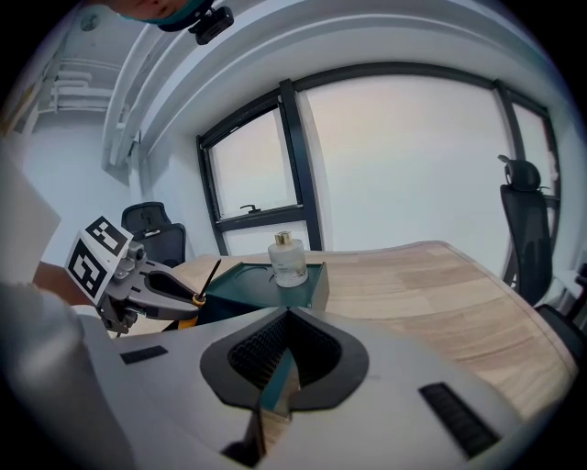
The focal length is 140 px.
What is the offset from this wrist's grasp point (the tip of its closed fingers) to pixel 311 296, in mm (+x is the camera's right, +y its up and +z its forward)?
(35, -34, 84)

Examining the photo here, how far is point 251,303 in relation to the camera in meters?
0.211

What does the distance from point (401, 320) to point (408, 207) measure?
2.467ft

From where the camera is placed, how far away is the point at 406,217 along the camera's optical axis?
0.673 metres

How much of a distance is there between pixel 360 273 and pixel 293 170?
0.672 metres

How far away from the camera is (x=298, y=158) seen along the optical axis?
2.376ft

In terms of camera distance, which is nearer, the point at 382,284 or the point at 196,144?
the point at 382,284

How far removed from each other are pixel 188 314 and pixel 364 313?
0.289m

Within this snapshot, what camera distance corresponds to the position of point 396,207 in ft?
2.237

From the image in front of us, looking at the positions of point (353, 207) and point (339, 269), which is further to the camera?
point (353, 207)

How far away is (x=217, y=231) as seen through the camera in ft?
3.774

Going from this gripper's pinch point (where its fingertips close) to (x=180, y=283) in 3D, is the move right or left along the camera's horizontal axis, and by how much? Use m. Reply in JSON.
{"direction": "left", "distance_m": 0.174}

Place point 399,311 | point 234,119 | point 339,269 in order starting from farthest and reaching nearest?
point 234,119 → point 339,269 → point 399,311

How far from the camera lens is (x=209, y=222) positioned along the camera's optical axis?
3.613 ft

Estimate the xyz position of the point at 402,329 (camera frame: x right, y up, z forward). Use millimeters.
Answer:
(177, -148, 163)

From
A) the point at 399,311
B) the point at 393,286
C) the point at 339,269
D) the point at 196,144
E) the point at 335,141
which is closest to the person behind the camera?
the point at 399,311

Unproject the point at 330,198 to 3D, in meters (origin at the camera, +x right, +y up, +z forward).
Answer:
(0.235, 0.234, 0.812)

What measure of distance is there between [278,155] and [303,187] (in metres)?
0.305

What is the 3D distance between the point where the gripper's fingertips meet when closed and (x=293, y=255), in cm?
12.8

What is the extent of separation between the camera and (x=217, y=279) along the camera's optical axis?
0.296m

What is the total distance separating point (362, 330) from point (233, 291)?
0.843ft

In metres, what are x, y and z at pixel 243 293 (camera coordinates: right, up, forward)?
(-0.094, -0.109, 0.249)

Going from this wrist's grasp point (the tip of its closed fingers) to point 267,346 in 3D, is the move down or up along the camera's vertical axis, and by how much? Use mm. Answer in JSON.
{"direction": "down", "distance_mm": 19}

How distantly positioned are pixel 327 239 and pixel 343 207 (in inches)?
9.01

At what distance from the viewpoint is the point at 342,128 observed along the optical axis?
66.4 cm

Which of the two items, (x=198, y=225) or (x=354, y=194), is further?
(x=198, y=225)

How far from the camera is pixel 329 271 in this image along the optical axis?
39.8 centimetres
